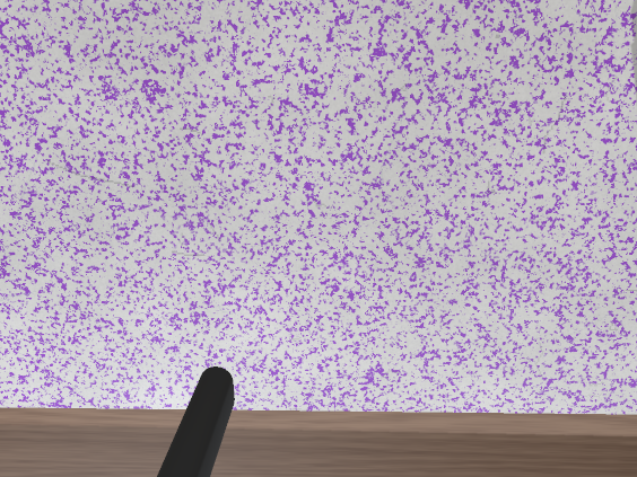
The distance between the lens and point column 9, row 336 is 21.6 centimetres.
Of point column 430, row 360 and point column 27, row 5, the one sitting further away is point column 430, row 360.
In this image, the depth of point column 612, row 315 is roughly 19.4 centimetres.
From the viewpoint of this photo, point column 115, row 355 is 21.5 centimetres away.
